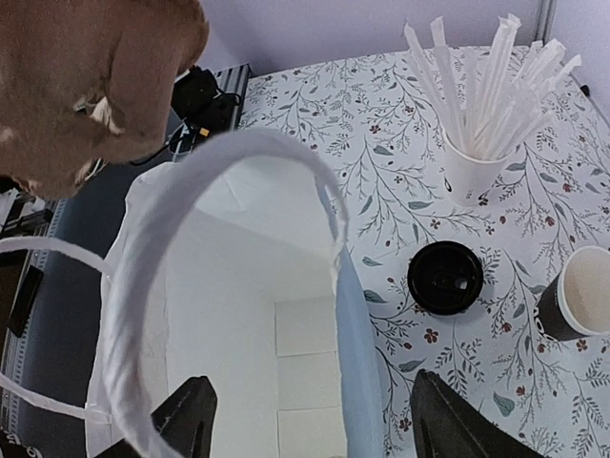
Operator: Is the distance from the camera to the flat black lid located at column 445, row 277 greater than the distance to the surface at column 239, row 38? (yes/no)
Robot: No
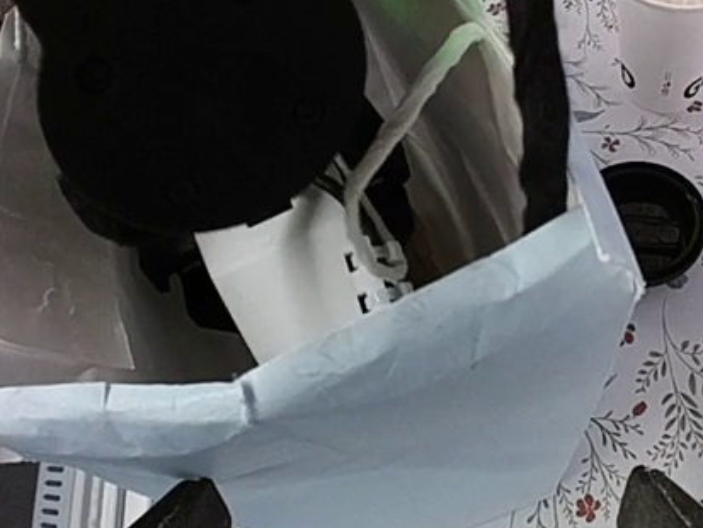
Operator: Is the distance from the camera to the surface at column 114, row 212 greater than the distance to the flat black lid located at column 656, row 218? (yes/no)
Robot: No
